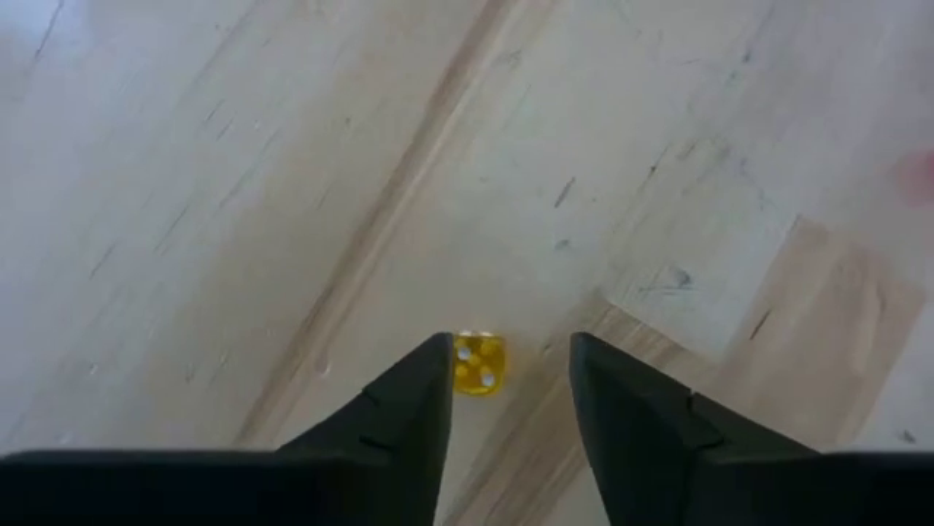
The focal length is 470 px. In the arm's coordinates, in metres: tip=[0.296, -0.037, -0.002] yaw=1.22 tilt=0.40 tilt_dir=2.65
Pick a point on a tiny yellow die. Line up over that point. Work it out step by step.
Tiny yellow die: pixel (477, 345)
Spot straight below the gripper: (507, 343)
Gap right in the image: about -0.008 m
Gap up in the image: about -0.001 m
Image right, in the arm's axes = (cos(yaw), sin(yaw)) = (cos(1.22), sin(1.22)) = (0.344, 0.939)
Image up, in the arm's axes = (-sin(yaw), cos(yaw)) = (-0.939, 0.344)
Move = gap right * image right + gap up * image up = -0.008 * (0.344, 0.939) + (-0.001) * (-0.939, 0.344) = (-0.002, -0.008) m
Target = tip + move = (0.296, -0.037) + (-0.002, -0.008) = (0.294, -0.045) m
Length of the move = sqrt((-0.002)^2 + (-0.008)^2) = 0.008 m
Already lined up (within 0.02 m)? 0.008 < 0.02, so yes
